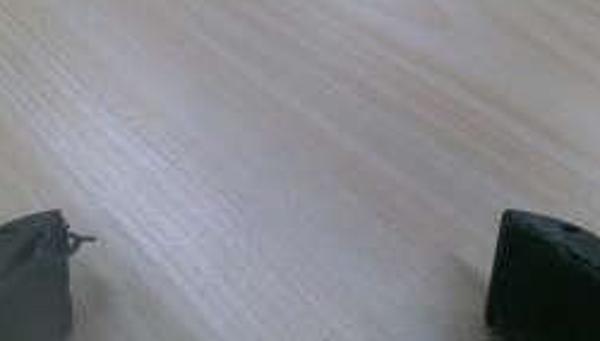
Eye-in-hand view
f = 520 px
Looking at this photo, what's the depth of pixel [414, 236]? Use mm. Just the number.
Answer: 115
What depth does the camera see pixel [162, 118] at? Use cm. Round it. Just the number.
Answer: 12
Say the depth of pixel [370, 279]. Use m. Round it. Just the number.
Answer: 0.11
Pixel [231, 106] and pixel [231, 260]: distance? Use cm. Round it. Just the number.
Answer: 4
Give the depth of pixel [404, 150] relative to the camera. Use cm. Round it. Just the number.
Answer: 13
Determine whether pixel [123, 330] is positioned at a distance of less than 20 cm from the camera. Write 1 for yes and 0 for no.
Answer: 1
